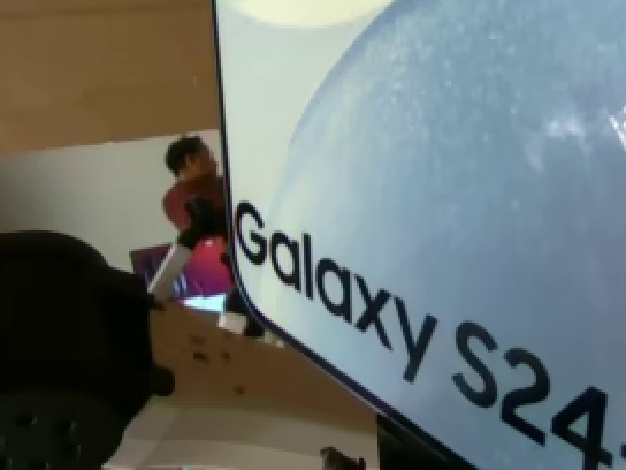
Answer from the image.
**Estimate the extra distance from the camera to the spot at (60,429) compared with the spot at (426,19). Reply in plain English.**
The spot at (60,429) is farther by 22.5 cm.

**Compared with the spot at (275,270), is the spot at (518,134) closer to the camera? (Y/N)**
Y

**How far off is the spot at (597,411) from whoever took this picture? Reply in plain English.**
Roughly 6.1 cm from the viewpoint.

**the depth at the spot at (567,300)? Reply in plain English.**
Looks like 6.1 cm.

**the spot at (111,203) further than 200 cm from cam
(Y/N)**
Y

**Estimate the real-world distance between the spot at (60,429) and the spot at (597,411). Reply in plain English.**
Close to 26.4 cm.

